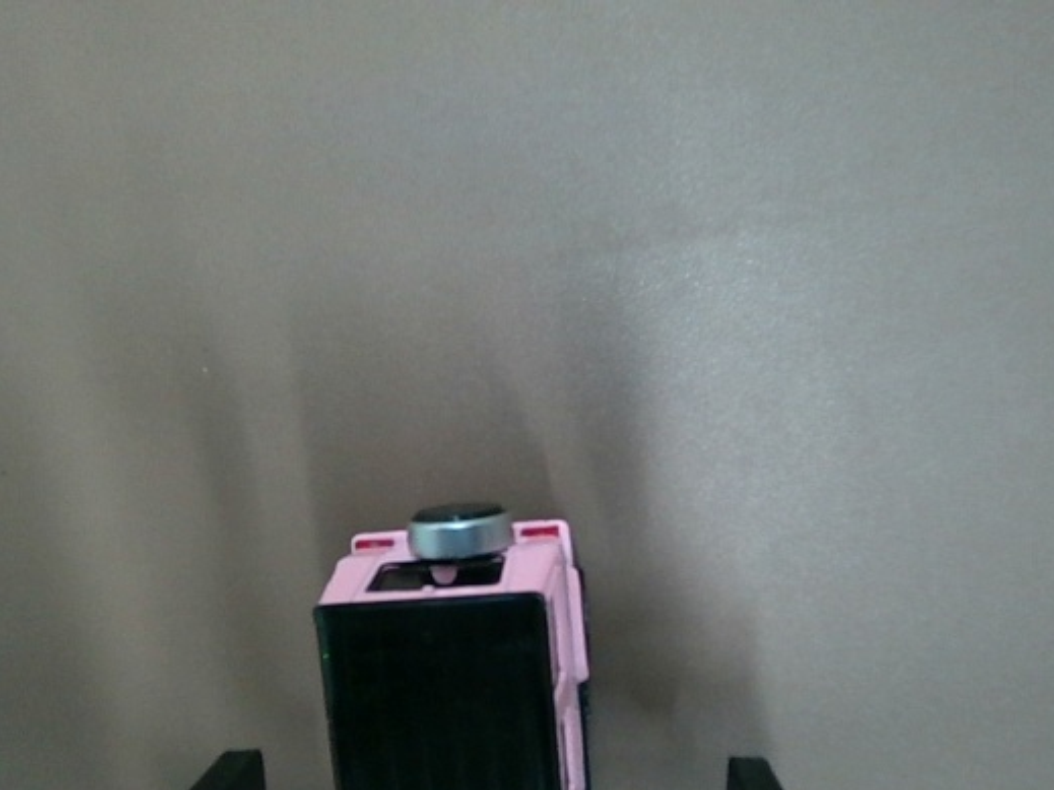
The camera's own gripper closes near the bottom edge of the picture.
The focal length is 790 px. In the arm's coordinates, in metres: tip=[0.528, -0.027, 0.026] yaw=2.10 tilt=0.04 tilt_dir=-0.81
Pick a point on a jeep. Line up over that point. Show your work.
Jeep: at (459, 762)
Where the gripper would land: (503, 776)
Error right in the image ≈ -0.005 m
Error up in the image ≈ 0.015 m
Image right, in the arm's axes = (cos(yaw), sin(yaw)) = (cos(2.10), sin(2.10)) = (-0.505, 0.863)
Image up, in the arm's axes = (-sin(yaw), cos(yaw)) = (-0.863, -0.505)
Move = error right * image right + error up * image up = -0.005 * (-0.505, 0.863) + 0.015 * (-0.863, -0.505) = (-0.010, -0.012) m
Target = tip + move = (0.528, -0.027) + (-0.010, -0.012) = (0.518, -0.039) m
Length of the move = sqrt((-0.010)^2 + (-0.012)^2) = 0.016 m
Lined up before moving (within 0.02 m)? 0.016 < 0.02, so yes
